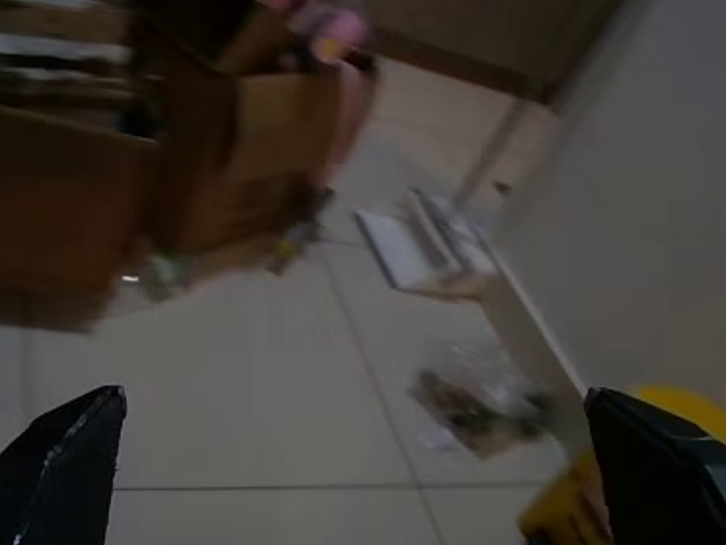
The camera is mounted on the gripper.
Q: Which sits in front relative to the camera, pixel 610,489 or pixel 448,398?
A: pixel 610,489
Q: Looking at this photo, what's the depth of pixel 257,49 (millimeters)? Just the number.
A: 1047
Q: is pixel 339,86 closer than 2000 mm to the camera
Reply YES or NO.
A: YES
Q: Give me the depth of pixel 109,74. Report lengths in millimeters. Just the number.
A: 917
